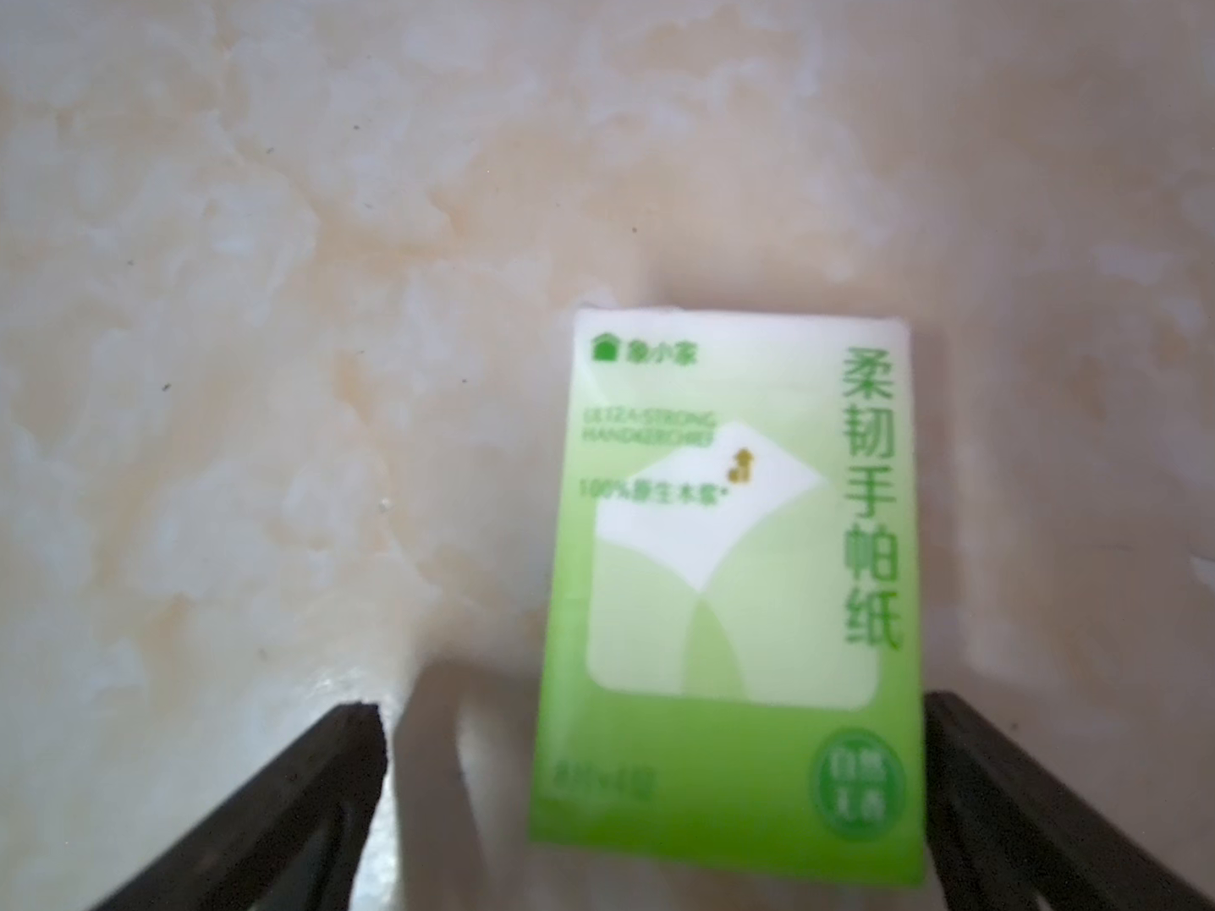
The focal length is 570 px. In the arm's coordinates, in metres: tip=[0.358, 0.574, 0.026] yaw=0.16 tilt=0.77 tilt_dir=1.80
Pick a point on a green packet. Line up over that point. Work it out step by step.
Green packet: pixel (730, 743)
Spot straight below the gripper: (637, 748)
Error right in the image ≈ 0.013 m
Error up in the image ≈ 0.005 m
Image right, in the arm's axes = (cos(yaw), sin(yaw)) = (cos(0.16), sin(0.16)) = (0.987, 0.159)
Image up, in the arm's axes = (-sin(yaw), cos(yaw)) = (-0.159, 0.987)
Move = error right × image right + error up × image up = 0.013 × (0.987, 0.159) + 0.005 × (-0.159, 0.987) = (0.012, 0.007) m
Target = tip + move = (0.358, 0.574) + (0.012, 0.007) = (0.370, 0.581) m
Distance to move = √(0.012² + 0.007²) = 0.014 m
Already lined up (within 0.02 m)? 0.014 < 0.02, so yes
